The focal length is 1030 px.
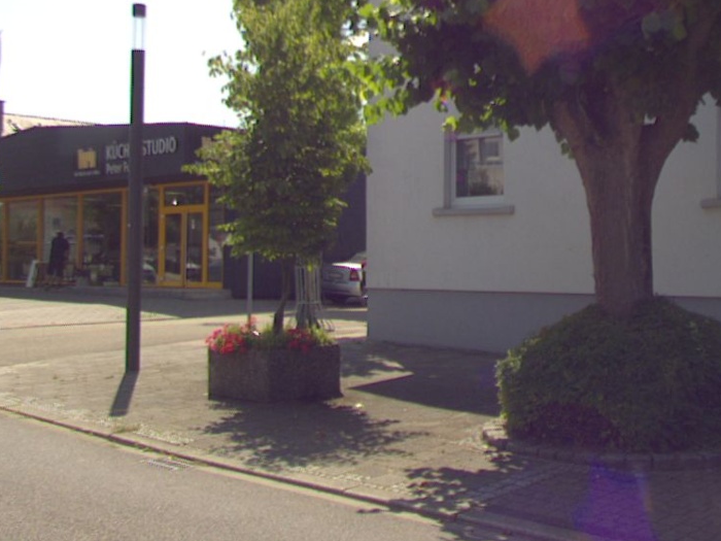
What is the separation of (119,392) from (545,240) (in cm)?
532

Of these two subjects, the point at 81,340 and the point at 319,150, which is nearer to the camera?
the point at 319,150

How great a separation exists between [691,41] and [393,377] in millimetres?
5884

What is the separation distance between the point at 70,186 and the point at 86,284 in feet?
10.1

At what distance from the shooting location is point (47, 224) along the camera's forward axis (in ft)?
114

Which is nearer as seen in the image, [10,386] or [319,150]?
[319,150]

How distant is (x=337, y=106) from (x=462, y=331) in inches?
168

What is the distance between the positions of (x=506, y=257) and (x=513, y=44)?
5.75m

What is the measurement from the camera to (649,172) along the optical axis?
806 cm

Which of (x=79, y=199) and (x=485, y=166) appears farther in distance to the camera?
(x=79, y=199)

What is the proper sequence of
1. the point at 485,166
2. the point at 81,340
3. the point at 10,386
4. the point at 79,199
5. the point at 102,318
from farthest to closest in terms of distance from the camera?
the point at 79,199 > the point at 102,318 > the point at 81,340 > the point at 485,166 > the point at 10,386

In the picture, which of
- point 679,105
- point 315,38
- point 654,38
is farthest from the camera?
point 315,38

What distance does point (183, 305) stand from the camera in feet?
85.1

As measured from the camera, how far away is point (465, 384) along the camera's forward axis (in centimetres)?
1136

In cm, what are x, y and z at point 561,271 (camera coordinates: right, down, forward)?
(252, 1, 1257)

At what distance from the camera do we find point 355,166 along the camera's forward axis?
35.5 feet

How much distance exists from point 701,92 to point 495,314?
592 centimetres

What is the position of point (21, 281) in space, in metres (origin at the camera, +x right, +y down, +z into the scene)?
(-11.31, 0.32, 35.95)

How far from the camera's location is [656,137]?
803cm

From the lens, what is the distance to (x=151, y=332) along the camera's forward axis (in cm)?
1952

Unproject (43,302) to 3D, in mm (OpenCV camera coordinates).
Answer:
(-8877, 841, 30216)

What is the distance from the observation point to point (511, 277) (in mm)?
13147

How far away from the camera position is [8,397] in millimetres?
11544
